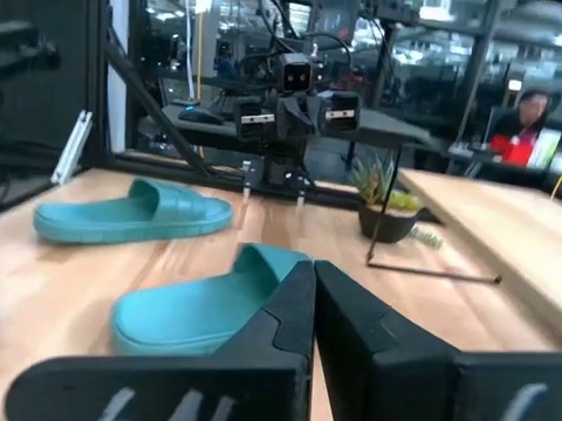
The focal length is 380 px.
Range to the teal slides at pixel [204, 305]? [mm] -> 346
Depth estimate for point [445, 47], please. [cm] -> 337.5
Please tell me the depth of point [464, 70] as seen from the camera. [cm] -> 342.3
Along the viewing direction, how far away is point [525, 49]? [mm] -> 3347
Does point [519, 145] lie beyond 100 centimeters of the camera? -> Yes.
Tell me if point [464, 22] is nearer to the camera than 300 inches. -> Yes.
